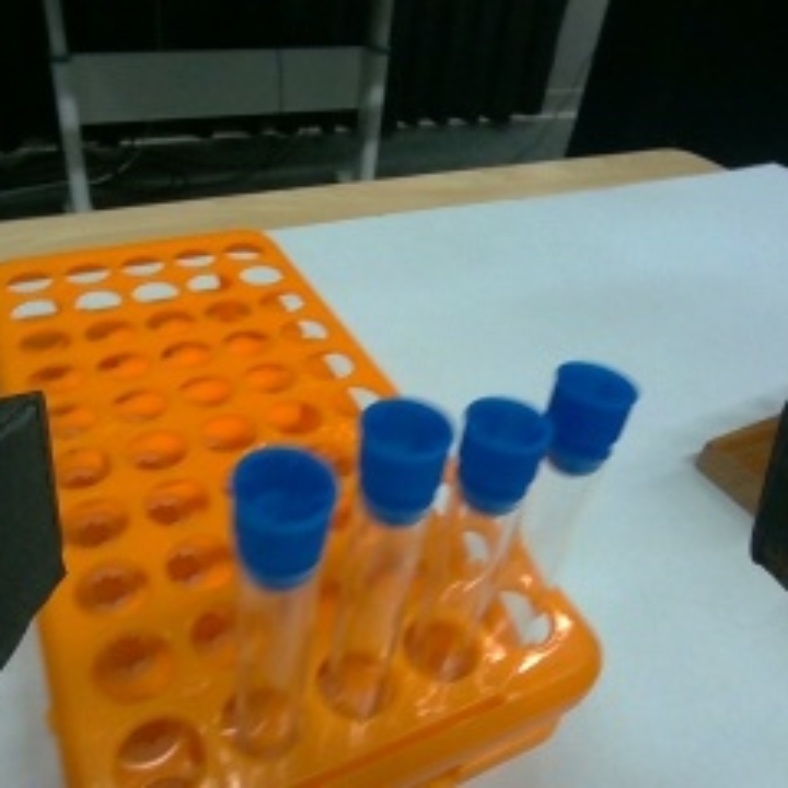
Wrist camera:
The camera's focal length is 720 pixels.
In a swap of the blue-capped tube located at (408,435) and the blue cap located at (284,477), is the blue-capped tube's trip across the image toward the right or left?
left
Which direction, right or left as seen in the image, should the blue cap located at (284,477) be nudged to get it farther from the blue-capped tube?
left
